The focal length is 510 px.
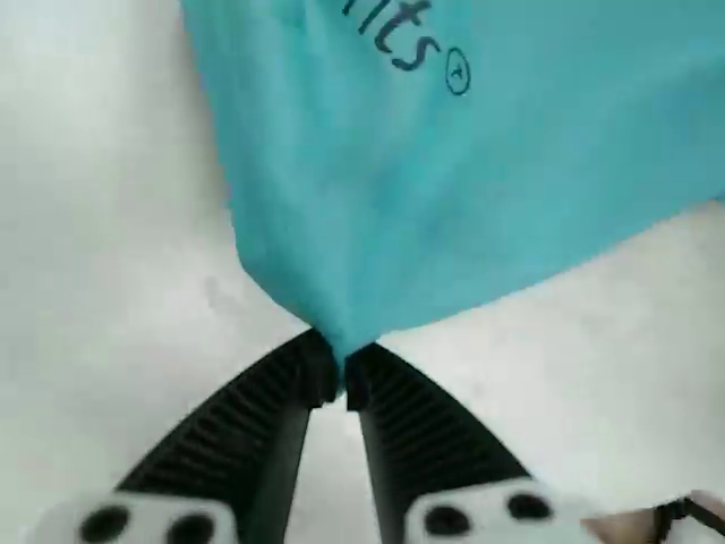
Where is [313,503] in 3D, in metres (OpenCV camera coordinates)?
(-0.024, 0.113, 0.251)

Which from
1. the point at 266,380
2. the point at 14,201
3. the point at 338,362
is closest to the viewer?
the point at 266,380

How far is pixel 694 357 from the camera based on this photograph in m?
0.209

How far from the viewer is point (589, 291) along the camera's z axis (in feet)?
0.657

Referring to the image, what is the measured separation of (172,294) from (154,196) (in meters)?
0.040

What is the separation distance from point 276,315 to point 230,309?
0.062 ft

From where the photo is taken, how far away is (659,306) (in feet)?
0.659

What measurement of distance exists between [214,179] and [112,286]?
0.204 ft

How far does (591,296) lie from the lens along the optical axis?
0.659ft

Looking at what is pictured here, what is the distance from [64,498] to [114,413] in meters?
0.061

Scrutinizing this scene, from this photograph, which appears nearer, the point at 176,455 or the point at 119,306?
the point at 176,455

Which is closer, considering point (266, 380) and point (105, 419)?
point (266, 380)

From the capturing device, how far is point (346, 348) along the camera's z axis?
13.5 cm

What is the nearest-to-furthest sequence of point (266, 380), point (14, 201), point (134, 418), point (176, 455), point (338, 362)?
1. point (176, 455)
2. point (266, 380)
3. point (338, 362)
4. point (14, 201)
5. point (134, 418)

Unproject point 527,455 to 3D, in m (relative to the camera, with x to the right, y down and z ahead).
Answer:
(0.075, 0.082, 0.233)

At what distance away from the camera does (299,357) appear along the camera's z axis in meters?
0.119

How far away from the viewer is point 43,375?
220 millimetres

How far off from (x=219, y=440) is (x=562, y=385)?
0.552 ft

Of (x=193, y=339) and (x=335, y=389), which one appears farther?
(x=193, y=339)

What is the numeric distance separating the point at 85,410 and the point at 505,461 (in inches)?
8.02

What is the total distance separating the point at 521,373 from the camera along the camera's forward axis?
21.7cm

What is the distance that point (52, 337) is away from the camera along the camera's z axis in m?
0.213

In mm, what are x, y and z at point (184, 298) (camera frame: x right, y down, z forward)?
(-71, 10, 205)
